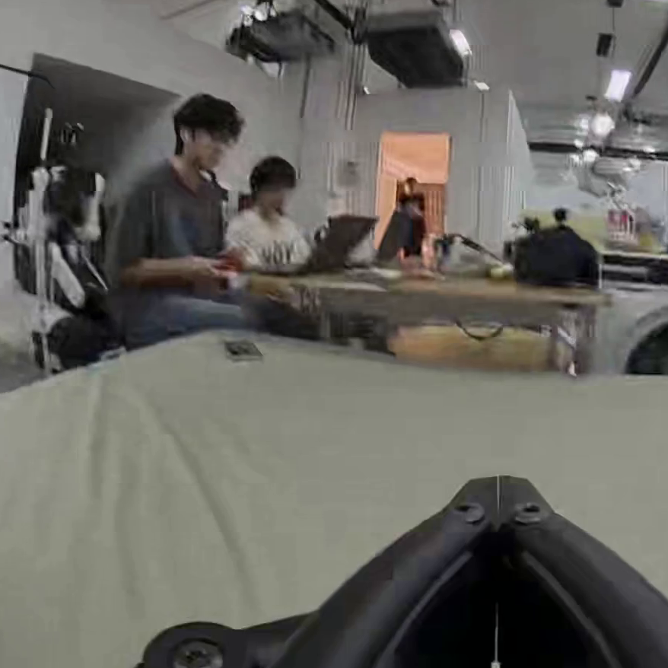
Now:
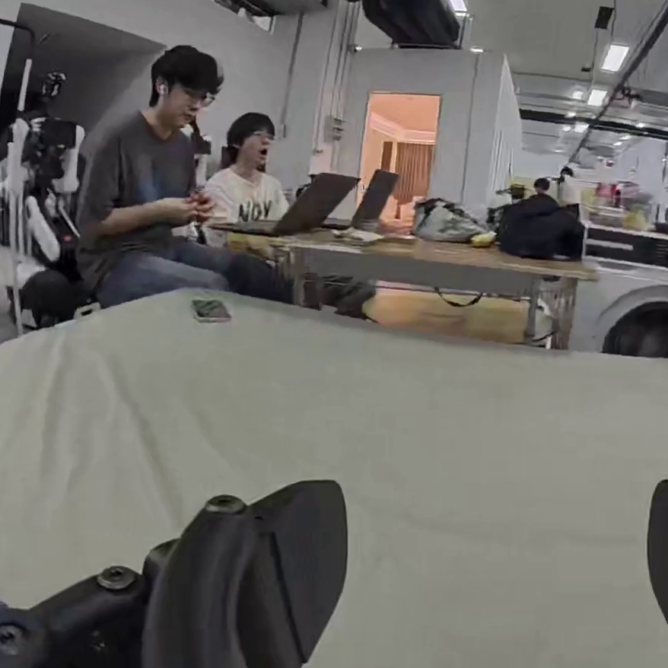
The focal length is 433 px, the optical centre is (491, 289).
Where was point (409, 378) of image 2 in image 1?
[439, 406]
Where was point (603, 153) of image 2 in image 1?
[613, 179]
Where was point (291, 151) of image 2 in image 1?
[306, 195]
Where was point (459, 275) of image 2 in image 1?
[480, 308]
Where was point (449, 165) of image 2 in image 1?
[463, 202]
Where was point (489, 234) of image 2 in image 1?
[507, 266]
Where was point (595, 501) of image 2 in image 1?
[623, 508]
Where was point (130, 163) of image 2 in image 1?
[159, 209]
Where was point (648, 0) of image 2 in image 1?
[646, 23]
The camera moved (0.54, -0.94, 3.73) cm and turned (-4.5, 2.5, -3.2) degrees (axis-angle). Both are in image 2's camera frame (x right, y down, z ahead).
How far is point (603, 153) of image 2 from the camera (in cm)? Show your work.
Match in image 1: (613, 179)
Lens distortion: too large to triangulate
Depth by eye ≈ 768.6 cm
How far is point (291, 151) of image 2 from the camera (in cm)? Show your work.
Match in image 1: (306, 195)
Lens distortion: too large to triangulate
Depth by eye ≈ 542.1 cm
